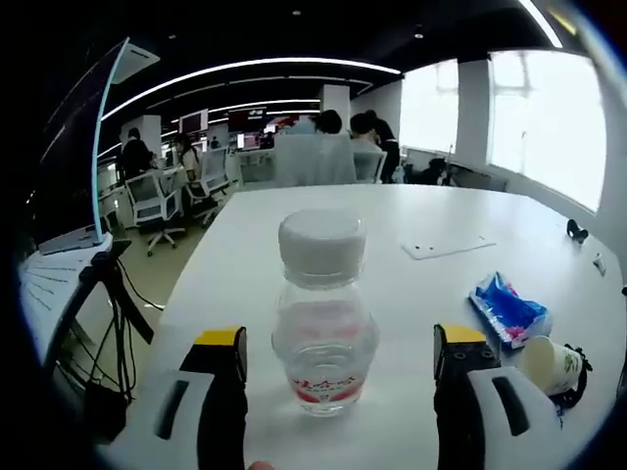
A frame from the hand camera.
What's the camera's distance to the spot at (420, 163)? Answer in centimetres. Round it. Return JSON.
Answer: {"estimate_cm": 250}
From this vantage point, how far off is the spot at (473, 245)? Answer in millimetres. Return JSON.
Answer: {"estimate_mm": 425}
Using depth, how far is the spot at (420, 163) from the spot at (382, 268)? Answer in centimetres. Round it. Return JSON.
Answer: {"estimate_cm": 265}
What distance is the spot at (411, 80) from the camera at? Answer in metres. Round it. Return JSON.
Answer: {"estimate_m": 3.00}
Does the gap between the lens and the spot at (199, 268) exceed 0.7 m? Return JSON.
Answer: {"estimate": false}
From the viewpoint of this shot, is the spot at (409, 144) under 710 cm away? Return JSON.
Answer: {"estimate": true}
